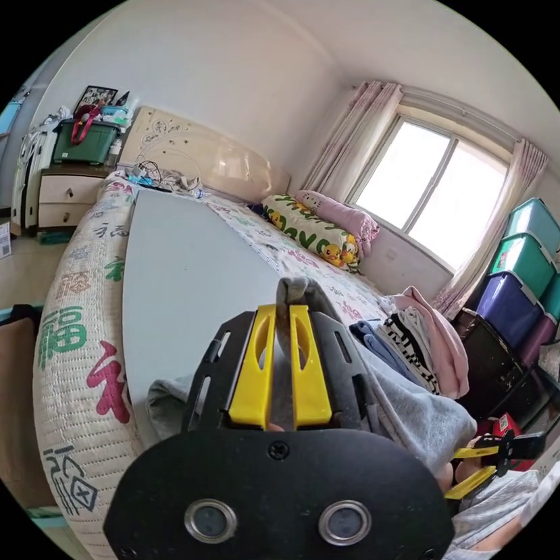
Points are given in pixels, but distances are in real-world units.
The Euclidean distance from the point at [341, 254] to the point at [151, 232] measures 135 cm.
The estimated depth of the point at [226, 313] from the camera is 36 cm.
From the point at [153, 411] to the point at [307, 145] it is 301 cm.
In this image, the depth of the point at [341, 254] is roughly 151 cm.
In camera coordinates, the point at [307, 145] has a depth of 230 cm.
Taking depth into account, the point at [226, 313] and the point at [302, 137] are 284 cm apart.
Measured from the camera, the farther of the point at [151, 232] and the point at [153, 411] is the point at [151, 232].
